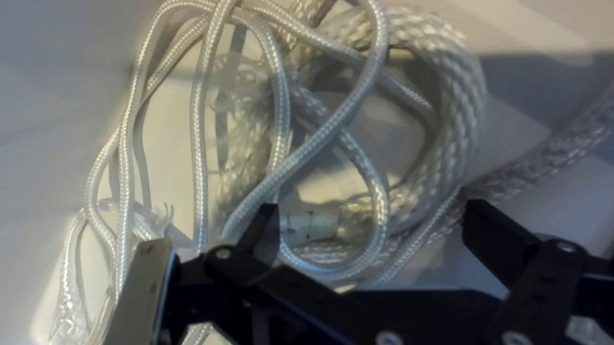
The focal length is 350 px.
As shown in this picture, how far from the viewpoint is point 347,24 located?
0.157 m

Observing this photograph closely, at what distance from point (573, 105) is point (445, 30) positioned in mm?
71

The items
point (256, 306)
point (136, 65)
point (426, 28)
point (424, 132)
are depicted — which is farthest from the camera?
point (136, 65)

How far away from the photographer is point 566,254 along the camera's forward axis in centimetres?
10.6

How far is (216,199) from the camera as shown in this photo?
18.6 centimetres

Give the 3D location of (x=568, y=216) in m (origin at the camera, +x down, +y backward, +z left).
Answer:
(0.020, -0.157, -0.117)

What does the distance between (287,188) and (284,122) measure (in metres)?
0.038

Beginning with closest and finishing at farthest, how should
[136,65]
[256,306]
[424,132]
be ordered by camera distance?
1. [256,306]
2. [424,132]
3. [136,65]

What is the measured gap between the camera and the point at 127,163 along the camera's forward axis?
0.199 m

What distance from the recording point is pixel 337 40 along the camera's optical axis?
15.9 cm

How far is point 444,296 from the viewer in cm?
9.3

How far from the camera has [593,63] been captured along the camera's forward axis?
0.157 metres

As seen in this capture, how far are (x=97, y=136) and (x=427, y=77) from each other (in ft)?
0.603

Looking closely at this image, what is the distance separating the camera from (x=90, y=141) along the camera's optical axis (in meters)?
0.202

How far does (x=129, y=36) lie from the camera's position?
191 mm

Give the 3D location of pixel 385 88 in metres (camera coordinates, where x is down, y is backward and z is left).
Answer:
(-0.040, -0.168, -0.038)

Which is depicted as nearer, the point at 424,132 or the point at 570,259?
the point at 570,259

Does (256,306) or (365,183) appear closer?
(256,306)

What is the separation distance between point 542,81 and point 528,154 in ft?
0.114

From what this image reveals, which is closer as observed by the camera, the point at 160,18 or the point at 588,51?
the point at 588,51

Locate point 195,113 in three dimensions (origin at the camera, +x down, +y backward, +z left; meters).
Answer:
(-0.031, -0.183, 0.058)

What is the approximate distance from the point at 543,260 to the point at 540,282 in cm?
1.4
